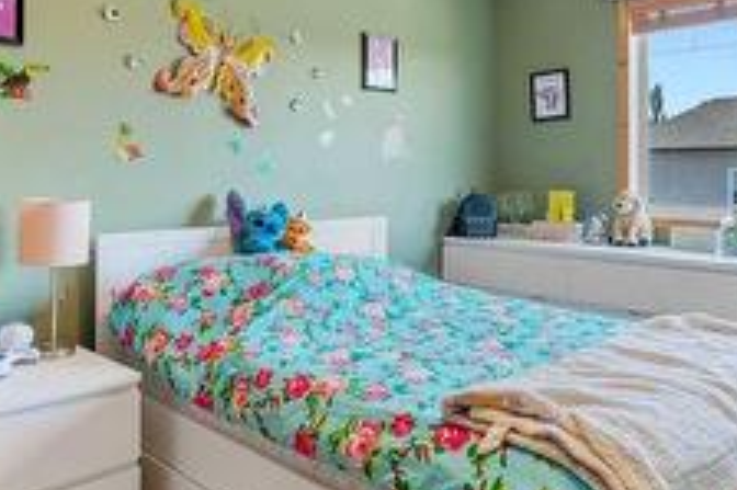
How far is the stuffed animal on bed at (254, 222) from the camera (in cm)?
287.7
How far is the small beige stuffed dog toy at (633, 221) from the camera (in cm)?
359.8
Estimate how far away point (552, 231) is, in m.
3.847
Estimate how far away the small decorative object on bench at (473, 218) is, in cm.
404.1
